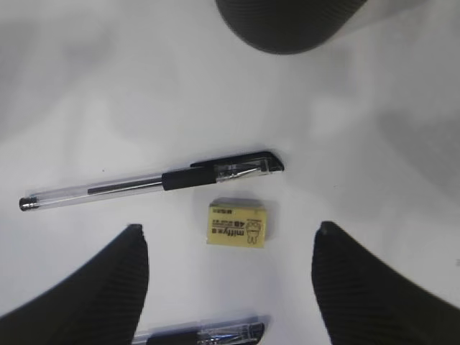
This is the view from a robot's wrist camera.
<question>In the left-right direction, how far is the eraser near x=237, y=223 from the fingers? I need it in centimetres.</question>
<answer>0.6 centimetres right</answer>
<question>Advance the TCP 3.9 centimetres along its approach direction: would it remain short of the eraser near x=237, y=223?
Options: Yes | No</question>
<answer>Yes</answer>
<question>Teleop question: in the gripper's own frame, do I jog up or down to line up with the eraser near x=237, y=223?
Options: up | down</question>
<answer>down</answer>
